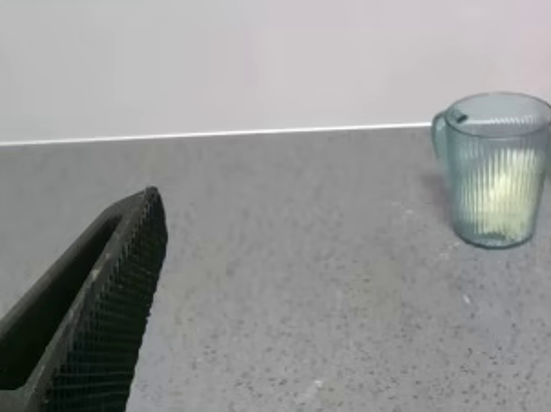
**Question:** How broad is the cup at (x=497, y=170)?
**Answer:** Around 8.3 cm, I'd say.

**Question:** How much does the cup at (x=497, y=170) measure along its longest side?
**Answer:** Probably 13.2 cm.

